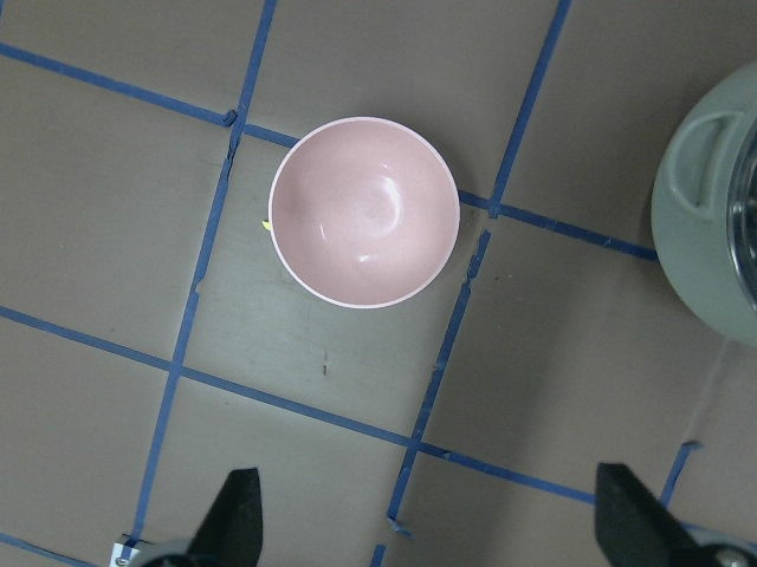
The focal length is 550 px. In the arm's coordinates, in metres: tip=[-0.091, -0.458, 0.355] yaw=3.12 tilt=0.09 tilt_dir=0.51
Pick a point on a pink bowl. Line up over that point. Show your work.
Pink bowl: at (363, 207)
Spot straight below the gripper: (424, 289)
Offset right in the picture ~ -0.055 m
Offset up in the picture ~ 0.077 m
Picture right, in the arm's axes = (cos(yaw), sin(yaw)) = (cos(3.12), sin(3.12)) = (-1.000, 0.022)
Picture up, in the arm's axes = (-sin(yaw), cos(yaw)) = (-0.022, -1.000)
Move = offset right * picture right + offset up * picture up = -0.055 * (-1.000, 0.022) + 0.077 * (-0.022, -1.000) = (0.053, -0.078) m
Goal = tip + move = (-0.091, -0.458) + (0.053, -0.078) = (-0.038, -0.536) m
Length of the move = sqrt(0.053**2 + (-0.078)**2) = 0.094 m
Lined up before moving (within 0.02 m)? 0.094 >= 0.02, so no
